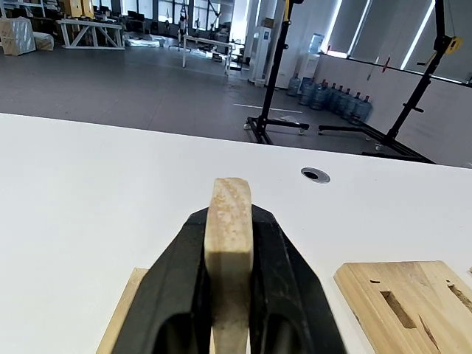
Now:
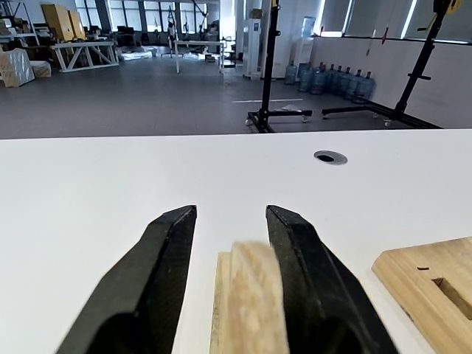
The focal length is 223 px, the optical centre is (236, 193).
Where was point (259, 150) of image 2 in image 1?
[253, 158]
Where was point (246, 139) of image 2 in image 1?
[240, 147]
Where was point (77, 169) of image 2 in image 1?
[78, 153]
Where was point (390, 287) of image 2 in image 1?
[346, 294]
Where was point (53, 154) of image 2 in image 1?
[55, 135]
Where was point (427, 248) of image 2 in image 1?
[381, 265]
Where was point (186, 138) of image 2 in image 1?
[185, 137]
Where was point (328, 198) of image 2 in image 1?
[307, 212]
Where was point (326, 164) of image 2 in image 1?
[310, 181]
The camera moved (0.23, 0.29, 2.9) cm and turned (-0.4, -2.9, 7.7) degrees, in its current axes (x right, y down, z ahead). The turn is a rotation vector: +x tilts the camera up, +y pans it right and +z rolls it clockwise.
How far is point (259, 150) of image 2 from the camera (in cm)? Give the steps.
In image 1: (253, 158)
Lens distortion: small
With the camera's turn undone = (253, 158) rotated by (0.4, 2.9, -7.7) degrees = (259, 154)
Parallax in y = 154 - 150 = 4 px, too small to triangulate
Depth by eye ≈ 43.4 cm
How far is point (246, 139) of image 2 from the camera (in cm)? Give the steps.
In image 1: (240, 147)
Lens distortion: small
With the camera's turn undone = (240, 147) rotated by (0.4, 2.9, -7.7) degrees = (245, 144)
Parallax in y = 144 - 139 = 5 px, too small to triangulate
Depth by eye ≈ 47.3 cm
